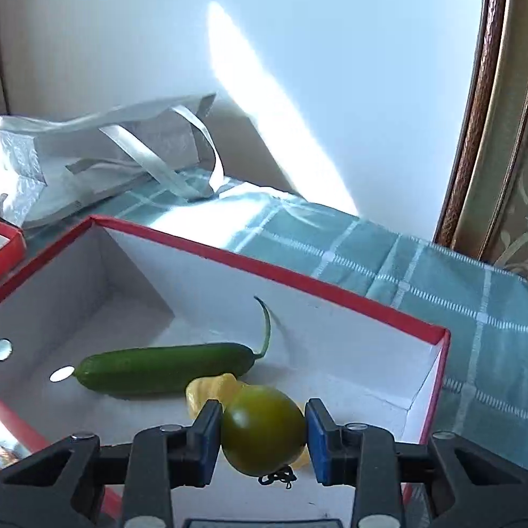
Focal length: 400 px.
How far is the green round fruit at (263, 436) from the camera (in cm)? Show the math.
Real size ≈ 3.1 cm
Endpoints: (263, 386), (263, 475)
Size in the image = 475 - 386 = 89 px
Depth = focal length * real size / size in the image = 400 * 3.1 / 89 = 13.9 cm
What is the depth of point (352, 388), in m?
0.306
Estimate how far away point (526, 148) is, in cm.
37.2
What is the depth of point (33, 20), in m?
0.697
